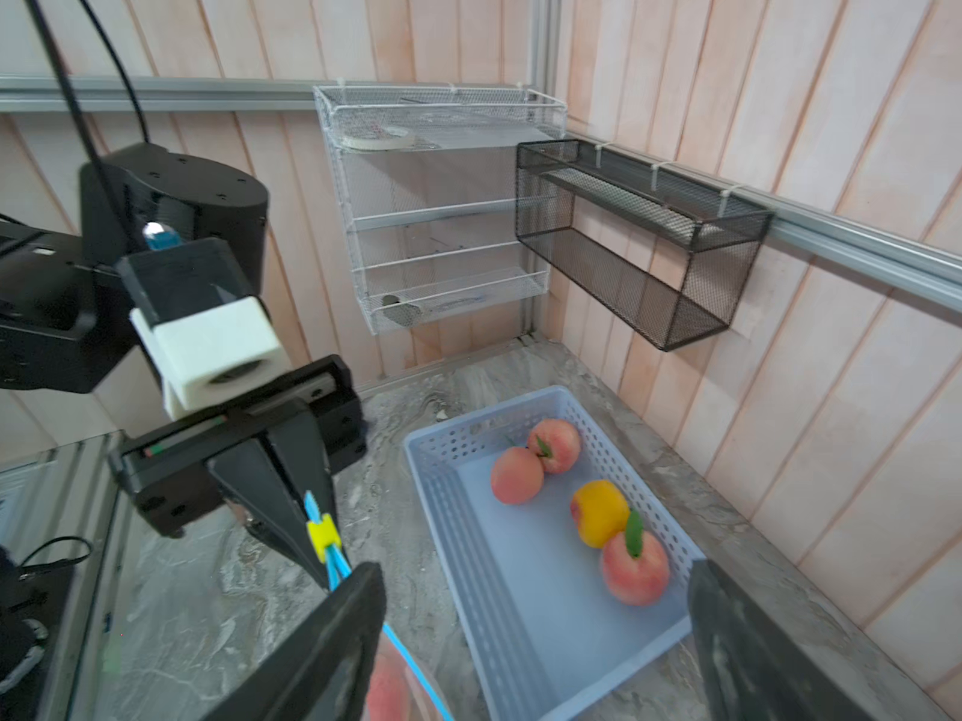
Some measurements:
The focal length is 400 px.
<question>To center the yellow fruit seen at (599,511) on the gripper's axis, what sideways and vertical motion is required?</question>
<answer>right 2.7 in / down 11.7 in</answer>
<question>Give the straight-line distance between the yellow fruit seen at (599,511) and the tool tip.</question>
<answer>approx 17.0 in</answer>
